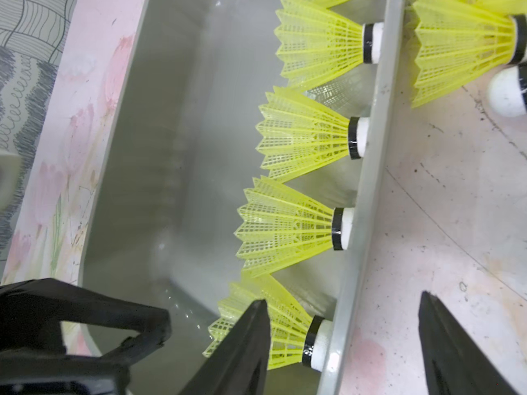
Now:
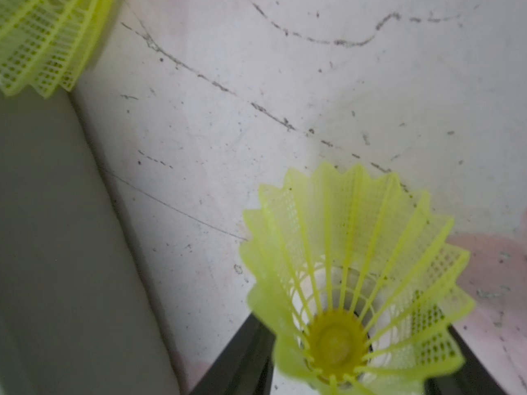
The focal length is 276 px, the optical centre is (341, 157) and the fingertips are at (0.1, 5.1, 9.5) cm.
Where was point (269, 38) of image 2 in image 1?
out of view
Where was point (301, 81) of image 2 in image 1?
out of view
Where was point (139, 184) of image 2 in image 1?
[405, 184]
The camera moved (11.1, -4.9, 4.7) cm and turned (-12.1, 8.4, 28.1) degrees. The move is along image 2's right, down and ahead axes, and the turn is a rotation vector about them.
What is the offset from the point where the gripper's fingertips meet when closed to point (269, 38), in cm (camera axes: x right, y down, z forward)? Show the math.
Same point in image 1: out of view, so can't triangulate
Estimated depth ≈ 10.3 cm
Right of the camera ≈ -2.7 cm
Down from the camera ≈ -4.1 cm
From the fingertips = (right, down, depth) − fingertips = (-2.7, -4.1, 10.3) − (0.1, 5.1, 9.5) = (-2.8, -9.2, 0.8) cm
Between the fingers? no
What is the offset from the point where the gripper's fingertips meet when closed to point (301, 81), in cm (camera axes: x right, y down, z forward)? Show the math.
Same point in image 1: out of view, so can't triangulate
Estimated depth ≈ 10.3 cm
Right of the camera ≈ -1.5 cm
Down from the camera ≈ -2.6 cm
From the fingertips = (right, down, depth) − fingertips = (-1.5, -2.6, 10.3) − (0.1, 5.1, 9.5) = (-1.6, -7.7, 0.8) cm
Between the fingers? no
